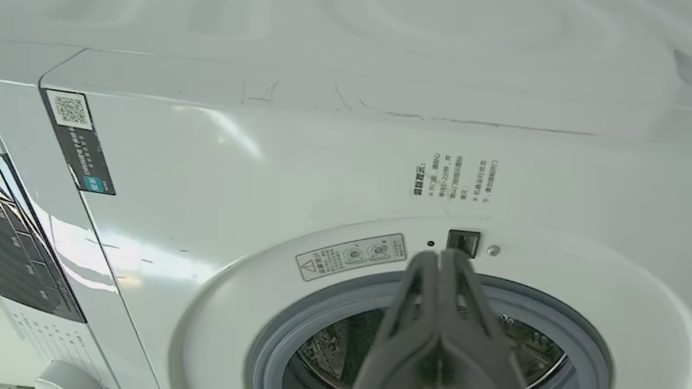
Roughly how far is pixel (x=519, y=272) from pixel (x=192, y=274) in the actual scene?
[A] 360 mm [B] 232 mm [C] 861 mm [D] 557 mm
[B] 232 mm
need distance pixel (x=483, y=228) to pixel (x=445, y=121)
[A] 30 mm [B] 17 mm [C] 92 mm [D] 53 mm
[C] 92 mm
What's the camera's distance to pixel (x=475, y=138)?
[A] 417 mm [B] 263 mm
[B] 263 mm
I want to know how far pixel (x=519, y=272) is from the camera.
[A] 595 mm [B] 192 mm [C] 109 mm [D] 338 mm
[D] 338 mm
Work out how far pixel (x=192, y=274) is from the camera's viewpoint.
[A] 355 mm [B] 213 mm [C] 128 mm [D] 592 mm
[A] 355 mm
